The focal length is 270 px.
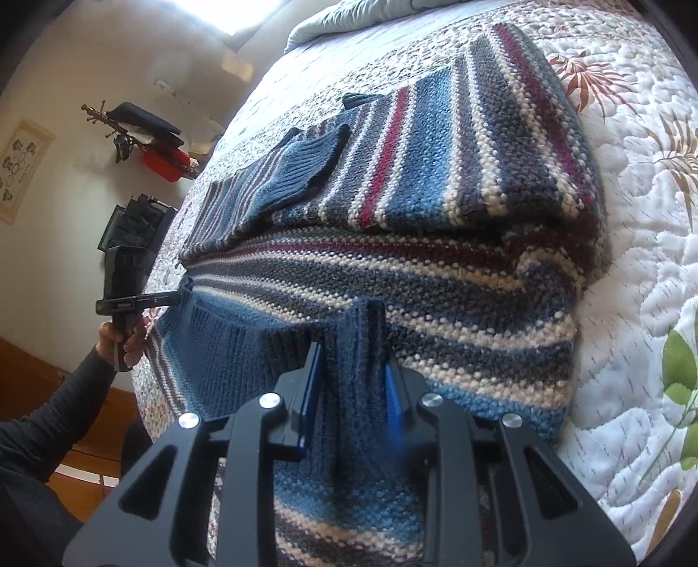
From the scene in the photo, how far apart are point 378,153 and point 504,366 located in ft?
0.517

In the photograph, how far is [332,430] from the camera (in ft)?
0.373

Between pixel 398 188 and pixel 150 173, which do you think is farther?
pixel 150 173

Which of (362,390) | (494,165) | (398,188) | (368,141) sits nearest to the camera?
(494,165)

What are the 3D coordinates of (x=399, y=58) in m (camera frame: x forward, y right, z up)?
(0.284, 0.072, 0.338)

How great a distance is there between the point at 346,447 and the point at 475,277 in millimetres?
94

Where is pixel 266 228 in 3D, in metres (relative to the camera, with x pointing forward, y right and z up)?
(0.249, -0.082, 0.057)

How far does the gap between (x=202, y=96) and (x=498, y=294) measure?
2996mm

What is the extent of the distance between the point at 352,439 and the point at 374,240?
0.346ft

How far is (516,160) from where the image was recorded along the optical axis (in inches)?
3.20

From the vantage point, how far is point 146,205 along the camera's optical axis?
1.587 m

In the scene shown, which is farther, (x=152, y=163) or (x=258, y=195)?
(x=152, y=163)

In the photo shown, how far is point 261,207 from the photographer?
9.15 inches

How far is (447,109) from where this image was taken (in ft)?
0.444

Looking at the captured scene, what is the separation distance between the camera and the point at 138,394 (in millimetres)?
465

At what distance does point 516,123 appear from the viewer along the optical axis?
0.279 feet

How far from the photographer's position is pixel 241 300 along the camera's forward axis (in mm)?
221

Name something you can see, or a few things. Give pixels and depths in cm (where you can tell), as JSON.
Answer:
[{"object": "striped knit sweater", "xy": [436, 173], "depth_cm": 12.2}, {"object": "white floral quilt", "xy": [633, 219]}]
